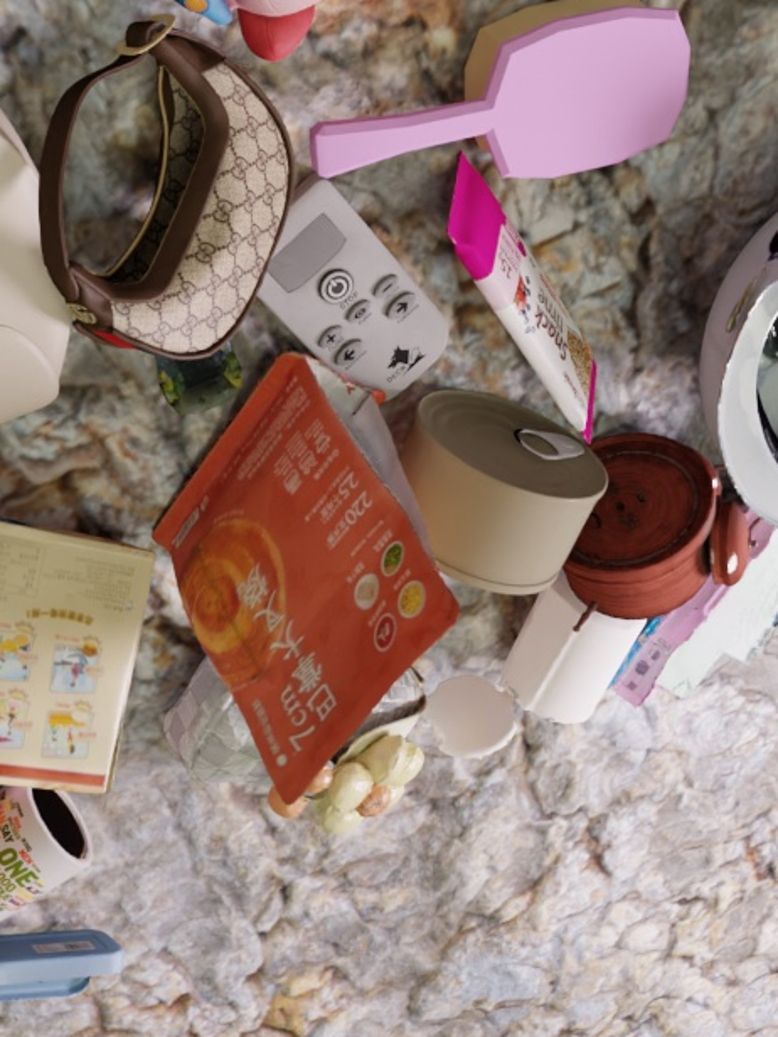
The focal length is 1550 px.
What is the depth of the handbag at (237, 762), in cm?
104.6
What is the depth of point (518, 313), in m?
0.937
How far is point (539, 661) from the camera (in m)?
1.065
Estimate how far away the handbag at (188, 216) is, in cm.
78.4
